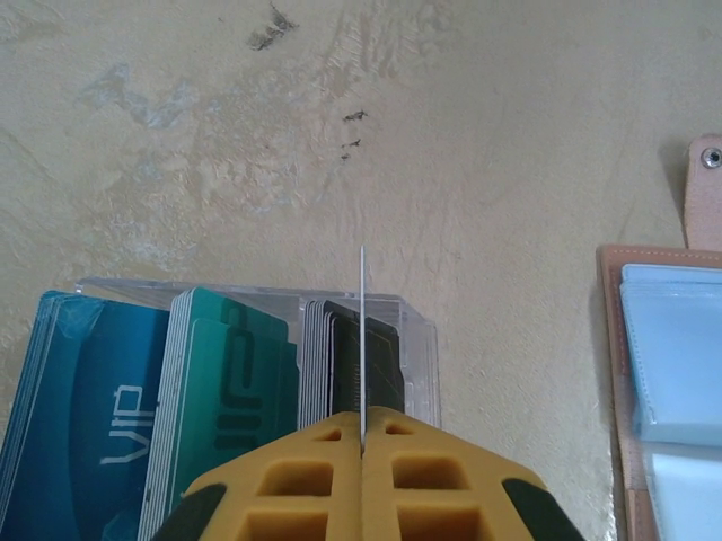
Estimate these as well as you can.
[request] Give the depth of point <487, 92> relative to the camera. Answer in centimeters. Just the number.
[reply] 23.1
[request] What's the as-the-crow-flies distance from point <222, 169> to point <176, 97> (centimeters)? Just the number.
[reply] 5.3
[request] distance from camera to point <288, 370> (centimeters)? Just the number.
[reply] 15.6
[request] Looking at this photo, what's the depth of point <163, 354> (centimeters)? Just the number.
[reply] 13.1
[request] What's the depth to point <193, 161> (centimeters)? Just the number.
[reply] 21.7
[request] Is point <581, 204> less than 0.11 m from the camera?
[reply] no
